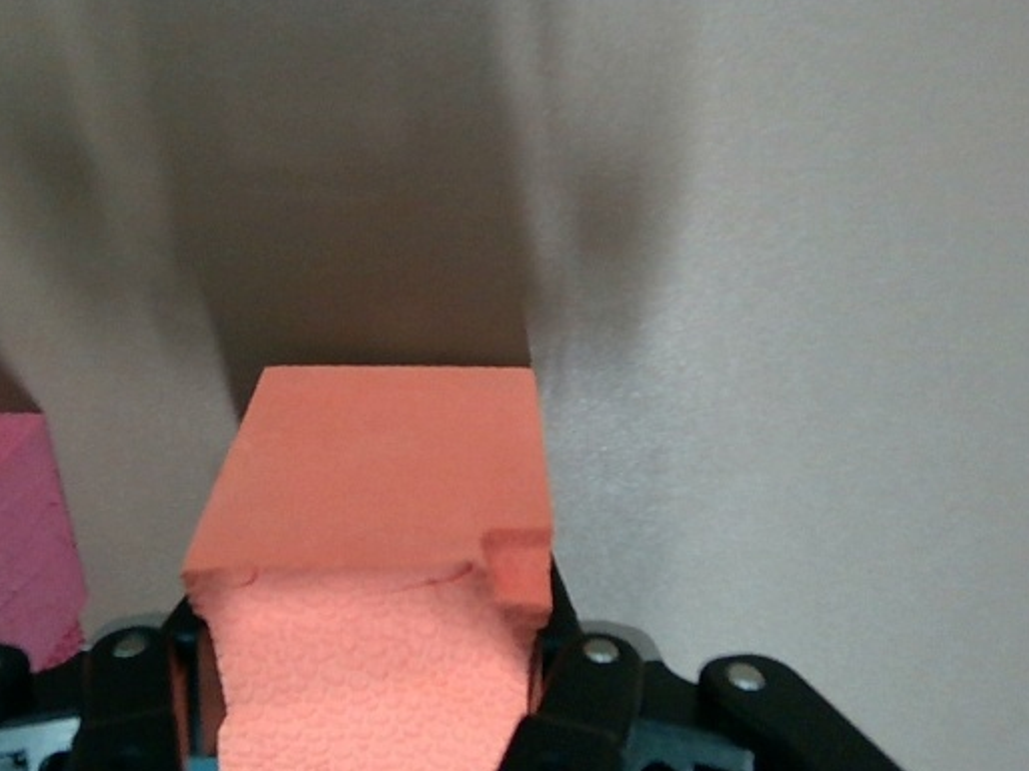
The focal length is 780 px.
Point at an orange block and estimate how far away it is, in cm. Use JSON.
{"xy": [365, 571], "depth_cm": 11.6}
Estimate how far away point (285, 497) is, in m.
0.129
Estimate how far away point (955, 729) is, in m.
0.205
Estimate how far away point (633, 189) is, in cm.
15.6
